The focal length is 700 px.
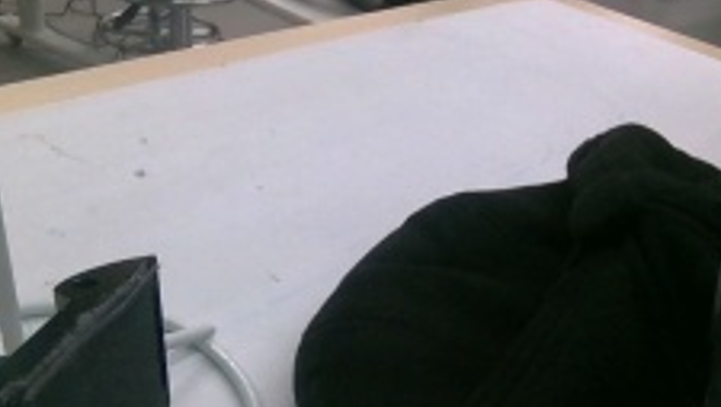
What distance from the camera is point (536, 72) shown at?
0.536 m

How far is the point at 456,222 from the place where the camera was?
0.800ft

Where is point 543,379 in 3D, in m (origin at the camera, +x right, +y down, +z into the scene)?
(0.040, 0.039, 0.150)

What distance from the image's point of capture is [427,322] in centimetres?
20.5

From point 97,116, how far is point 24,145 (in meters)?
0.047

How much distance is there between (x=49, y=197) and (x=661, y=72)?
474 millimetres

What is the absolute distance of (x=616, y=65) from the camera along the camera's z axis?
1.882ft

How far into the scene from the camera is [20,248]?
0.285m

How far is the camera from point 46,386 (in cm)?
6.6

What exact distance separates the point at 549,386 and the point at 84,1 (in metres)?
2.544

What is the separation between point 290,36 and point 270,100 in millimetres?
113

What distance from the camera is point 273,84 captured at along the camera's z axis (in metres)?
0.455

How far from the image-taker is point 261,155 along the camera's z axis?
375mm

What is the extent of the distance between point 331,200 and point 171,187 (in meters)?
0.078

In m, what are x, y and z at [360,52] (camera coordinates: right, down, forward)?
(0.000, -0.109, 0.522)

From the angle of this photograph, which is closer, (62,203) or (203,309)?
(203,309)

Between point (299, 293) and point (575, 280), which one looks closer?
point (575, 280)

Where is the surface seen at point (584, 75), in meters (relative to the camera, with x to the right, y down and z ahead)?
(0.173, -0.098, 0.544)

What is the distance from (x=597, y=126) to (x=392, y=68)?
146 millimetres

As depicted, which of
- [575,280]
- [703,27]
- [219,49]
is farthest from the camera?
[703,27]

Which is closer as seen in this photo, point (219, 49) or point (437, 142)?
point (437, 142)

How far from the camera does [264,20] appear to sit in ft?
8.265

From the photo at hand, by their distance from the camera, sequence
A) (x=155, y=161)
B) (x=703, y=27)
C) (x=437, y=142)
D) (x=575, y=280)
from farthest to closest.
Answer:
(x=703, y=27) > (x=437, y=142) > (x=155, y=161) > (x=575, y=280)
